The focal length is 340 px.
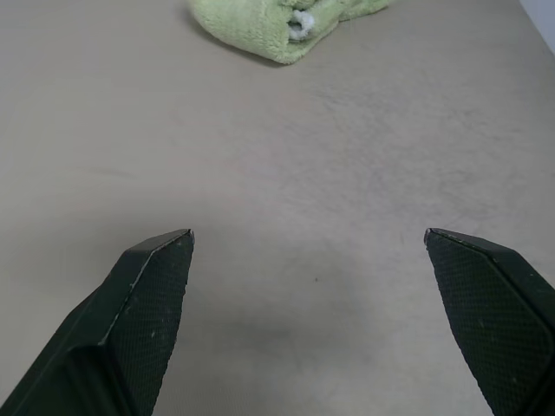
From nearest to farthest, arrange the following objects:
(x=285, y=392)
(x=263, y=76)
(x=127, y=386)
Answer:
(x=127, y=386), (x=285, y=392), (x=263, y=76)

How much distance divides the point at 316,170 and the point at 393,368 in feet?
0.364

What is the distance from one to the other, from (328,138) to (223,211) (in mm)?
83

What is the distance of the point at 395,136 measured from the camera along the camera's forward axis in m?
0.217

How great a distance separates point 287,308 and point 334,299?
0.85 inches

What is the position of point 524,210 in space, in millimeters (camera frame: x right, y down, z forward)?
(136, 1, 186)

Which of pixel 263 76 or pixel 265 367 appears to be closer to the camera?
pixel 265 367

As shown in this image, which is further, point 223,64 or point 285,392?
point 223,64

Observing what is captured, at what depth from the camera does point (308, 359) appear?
0.455 feet

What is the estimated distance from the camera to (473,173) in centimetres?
20.1

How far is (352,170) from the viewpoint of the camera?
201 millimetres

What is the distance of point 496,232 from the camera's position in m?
0.177

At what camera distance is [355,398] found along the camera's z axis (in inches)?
5.15

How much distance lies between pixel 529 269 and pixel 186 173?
17.3cm

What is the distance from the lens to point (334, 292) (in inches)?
6.10

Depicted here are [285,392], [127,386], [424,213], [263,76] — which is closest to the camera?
[127,386]

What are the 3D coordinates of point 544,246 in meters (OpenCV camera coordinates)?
(0.136, 0.019, 0.172)

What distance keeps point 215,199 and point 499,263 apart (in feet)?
0.470

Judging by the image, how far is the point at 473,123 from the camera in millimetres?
227

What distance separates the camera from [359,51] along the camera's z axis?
274mm

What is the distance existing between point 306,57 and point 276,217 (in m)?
0.155

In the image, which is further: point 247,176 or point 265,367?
point 247,176

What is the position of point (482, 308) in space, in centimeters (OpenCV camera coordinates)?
(4.6, 2.2, 7.5)
